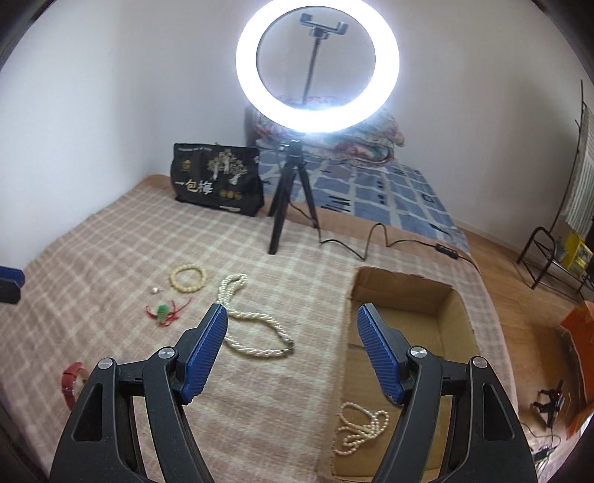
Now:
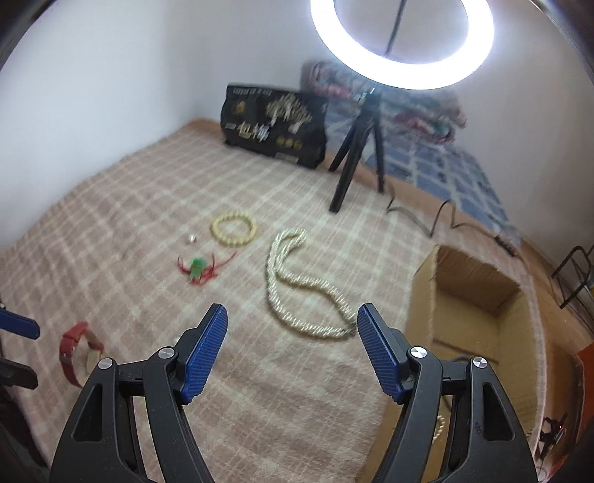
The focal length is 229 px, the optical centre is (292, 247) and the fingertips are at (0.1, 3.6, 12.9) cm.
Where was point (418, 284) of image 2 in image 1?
[346, 304]
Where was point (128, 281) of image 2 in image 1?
[108, 328]
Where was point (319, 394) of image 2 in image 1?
[269, 402]
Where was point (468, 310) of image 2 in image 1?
[403, 317]
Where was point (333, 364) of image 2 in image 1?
[276, 377]
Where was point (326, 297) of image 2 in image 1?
[267, 325]
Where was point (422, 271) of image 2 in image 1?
[347, 292]
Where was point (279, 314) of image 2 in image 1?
[229, 342]
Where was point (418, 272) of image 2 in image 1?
[347, 293]
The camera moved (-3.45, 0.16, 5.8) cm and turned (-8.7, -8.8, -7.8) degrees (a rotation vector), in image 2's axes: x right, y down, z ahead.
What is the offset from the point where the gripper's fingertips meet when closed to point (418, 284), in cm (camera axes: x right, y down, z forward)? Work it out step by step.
Same point in image 1: (346, 304)
Lens distortion: too large to triangulate
Depth ~ 21.9 cm
Right of the camera ~ 13.7 cm
Down from the camera ~ 4.0 cm
From the fingertips = (right, down, depth) - fingertips = (13.7, 4.0, 21.9) - (0.1, 3.6, 12.9) = (13.6, 0.4, 9.0) cm
Would the fingertips close on that exact spot? no
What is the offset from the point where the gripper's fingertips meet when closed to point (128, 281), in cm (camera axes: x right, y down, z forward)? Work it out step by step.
Same point in image 1: (108, 328)
Lens distortion: too large to triangulate
Depth ~ 20.9 cm
Right of the camera ~ -18.6 cm
Down from the camera ~ 3.9 cm
From the fingertips = (right, down, depth) - fingertips = (-18.6, 3.9, 20.9) - (0.1, 3.6, 12.9) = (-18.7, 0.3, 8.0) cm
Would the fingertips close on that exact spot? no
